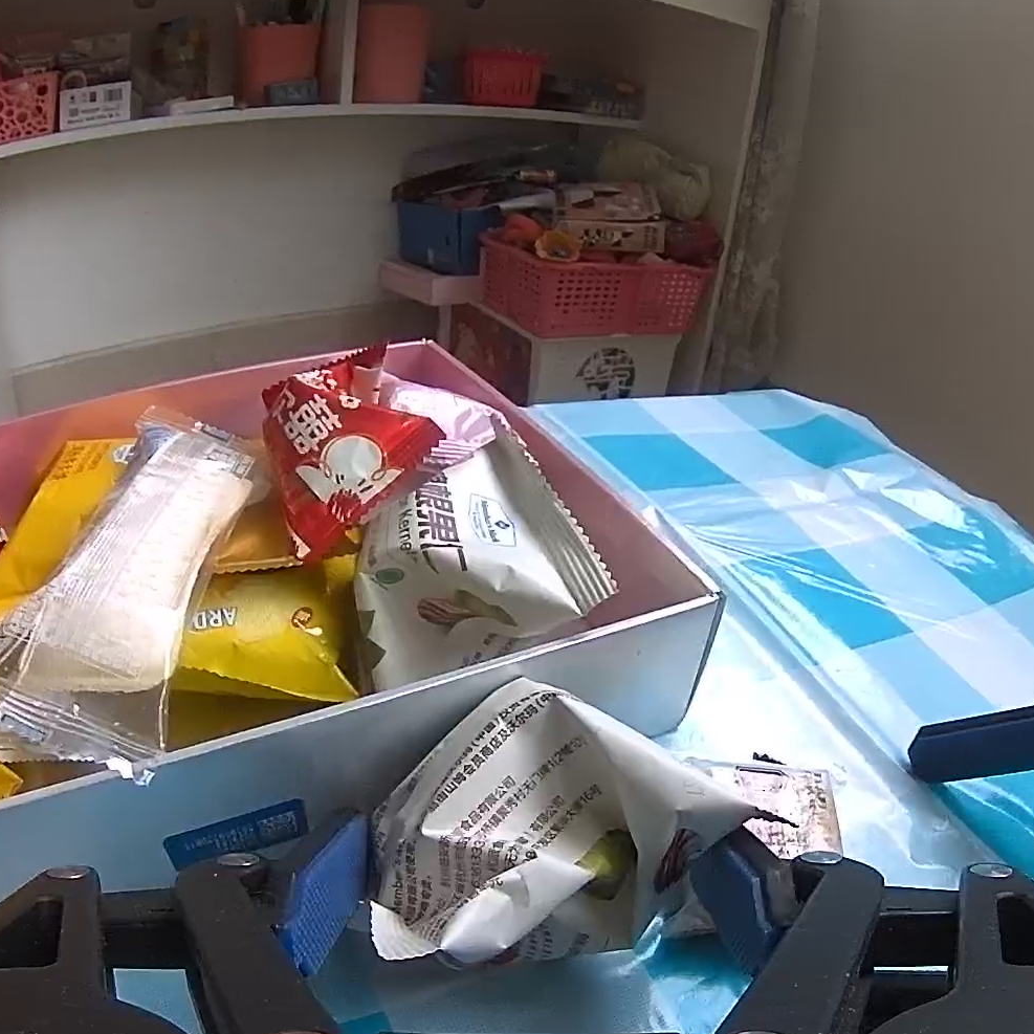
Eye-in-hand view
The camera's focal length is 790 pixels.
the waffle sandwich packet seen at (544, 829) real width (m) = 0.049
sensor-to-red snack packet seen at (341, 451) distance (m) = 0.201
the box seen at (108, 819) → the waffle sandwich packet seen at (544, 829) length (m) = 0.086
